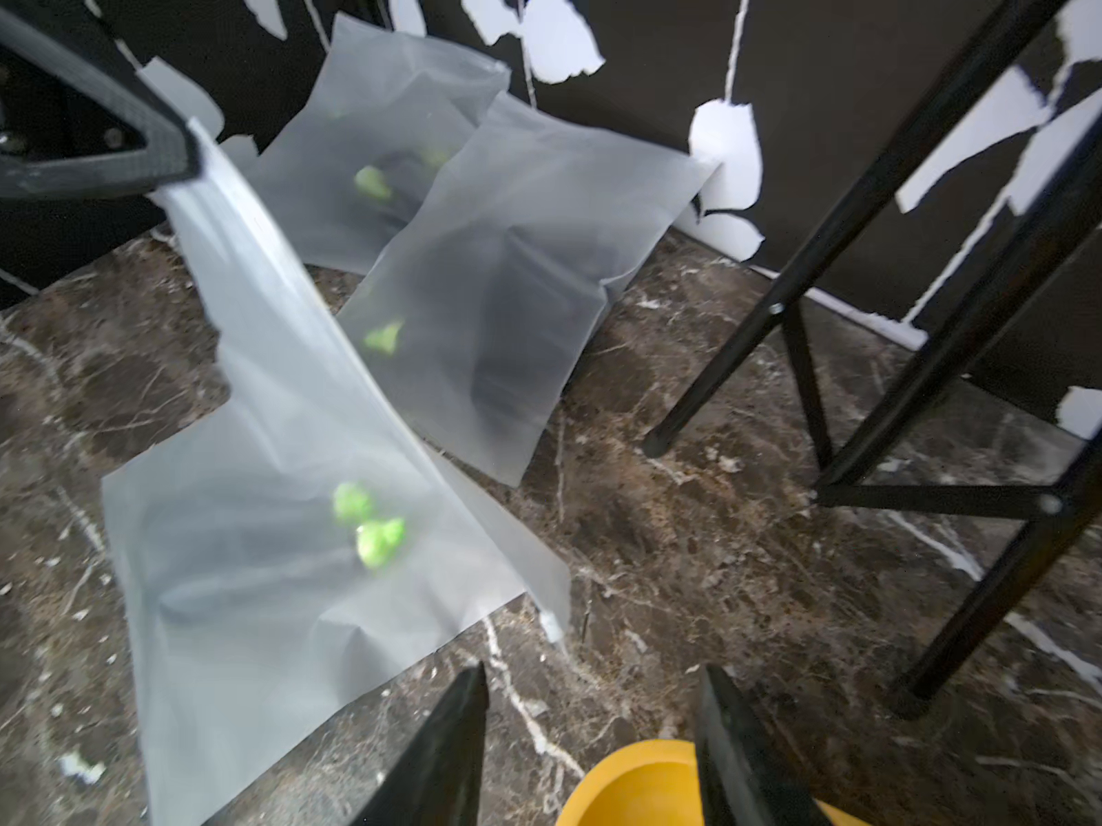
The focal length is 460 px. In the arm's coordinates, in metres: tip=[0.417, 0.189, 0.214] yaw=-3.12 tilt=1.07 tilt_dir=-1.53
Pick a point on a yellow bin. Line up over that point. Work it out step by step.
Yellow bin: pixel (641, 789)
Spot straight below the gripper: (596, 738)
Gap right in the image ≈ 0.021 m
Gap up in the image ≈ -0.020 m
Image right, in the arm's axes = (cos(yaw), sin(yaw)) = (cos(-3.12), sin(-3.12)) = (-1.000, -0.022)
Image up, in the arm's axes = (-sin(yaw), cos(yaw)) = (0.022, -1.000)
Move = gap right × image right + gap up × image up = 0.021 × (-1.000, -0.022) + (-0.020) × (0.022, -1.000) = (-0.021, 0.020) m
Goal = tip + move = (0.417, 0.189) + (-0.021, 0.020) = (0.396, 0.209) m
Distance to move = √((-0.021)² + 0.020²) = 0.029 m
Already lined up (within 0.02 m)? 0.029 ≥ 0.02, so no
